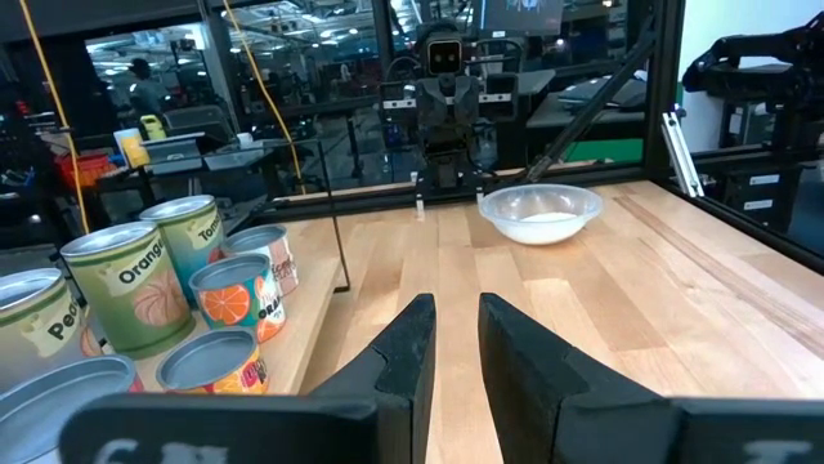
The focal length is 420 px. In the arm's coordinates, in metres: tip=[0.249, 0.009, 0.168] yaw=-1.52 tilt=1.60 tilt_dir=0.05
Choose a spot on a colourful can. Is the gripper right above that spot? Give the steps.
Colourful can: pixel (233, 285)
Where the gripper would land: below the picture
Offset right in the picture ≈ -0.158 m
Offset up in the picture ≈ 0.187 m
Picture right, in the arm's axes = (cos(yaw), sin(yaw)) = (cos(-1.52), sin(-1.52)) = (0.051, -0.999)
Picture up, in the arm's axes = (-sin(yaw), cos(yaw)) = (0.999, 0.051)
Move = offset right × picture right + offset up × picture up = -0.158 × (0.051, -0.999) + 0.187 × (0.999, 0.051) = (0.179, 0.167) m
Goal = tip + move = (0.249, 0.009) + (0.179, 0.167) = (0.428, 0.176) m
Distance to move = √(0.179² + 0.167²) = 0.245 m
Lined up (within 0.02 m)? 0.245 ≥ 0.02, so no
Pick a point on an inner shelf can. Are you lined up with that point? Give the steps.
Inner shelf can: pixel (262, 240)
Where the gripper would land: below the picture
Offset right in the picture ≈ -0.173 m
Offset up in the picture ≈ 0.289 m
Picture right, in the arm's axes = (cos(yaw), sin(yaw)) = (cos(-1.52), sin(-1.52)) = (0.051, -0.999)
Picture up, in the arm's axes = (-sin(yaw), cos(yaw)) = (0.999, 0.051)
Move = offset right × picture right + offset up × picture up = -0.173 × (0.051, -0.999) + 0.289 × (0.999, 0.051) = (0.280, 0.188) m
Goal = tip + move = (0.249, 0.009) + (0.280, 0.188) = (0.529, 0.197) m
Distance to move = √(0.280² + 0.188²) = 0.337 m
Lined up (within 0.02 m)? 0.337 ≥ 0.02, so no
